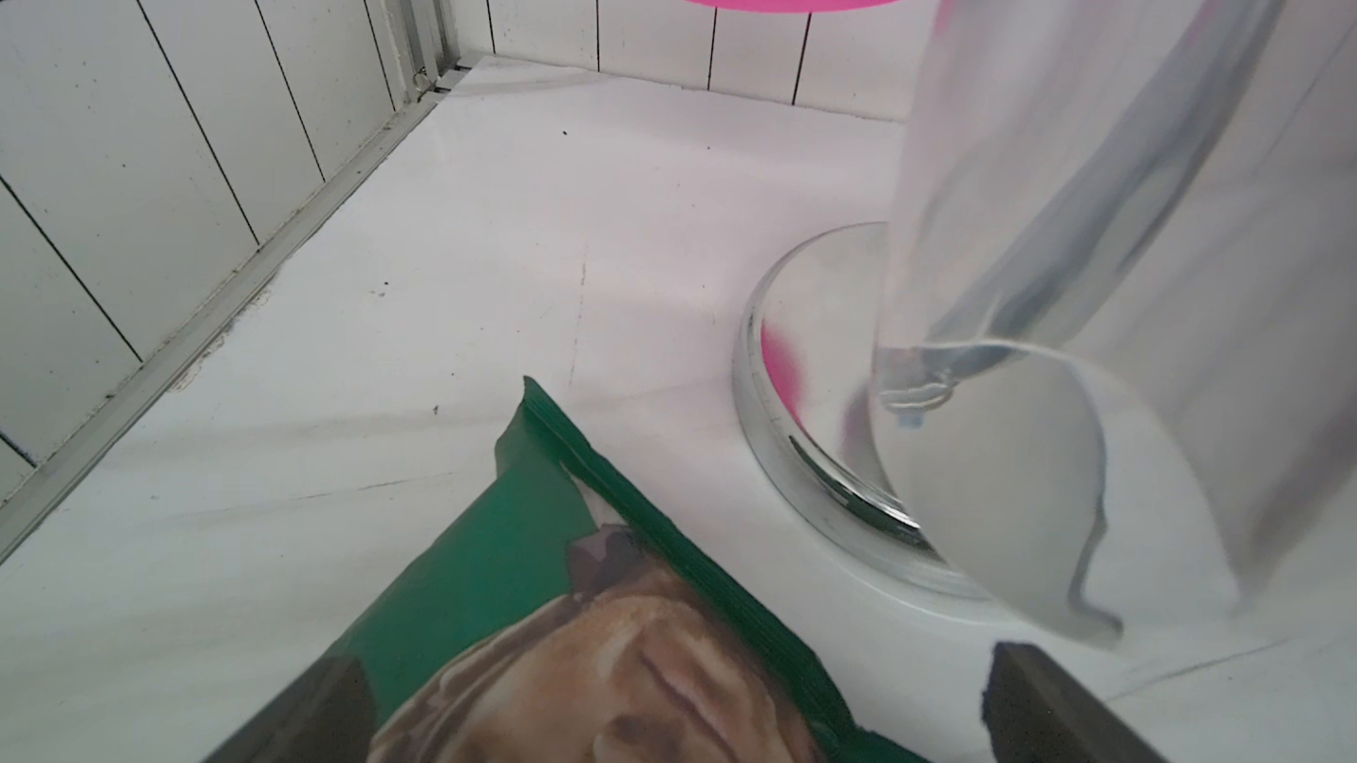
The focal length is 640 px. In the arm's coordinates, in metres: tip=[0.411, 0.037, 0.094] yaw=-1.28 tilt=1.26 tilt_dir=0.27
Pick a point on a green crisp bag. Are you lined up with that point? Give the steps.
Green crisp bag: at (598, 632)
Where the gripper would land if lowered vertically: (637, 736)
Error right in the picture: about -0.008 m
Error up in the picture: about 0.018 m
Picture right, in the arm's axes = (cos(yaw), sin(yaw)) = (cos(-1.28), sin(-1.28)) = (0.287, -0.958)
Picture up, in the arm's axes = (-sin(yaw), cos(yaw)) = (0.958, 0.287)
Move = error right * picture right + error up * picture up = -0.008 * (0.287, -0.958) + 0.018 * (0.958, 0.287) = (0.015, 0.013) m
New position = tip + move = (0.411, 0.037) + (0.015, 0.013) = (0.426, 0.050) m
Distance to move = sqrt(0.015^2 + 0.013^2) = 0.01985 m
Lined up (within 0.02 m)? 0.01985 < 0.02, so yes
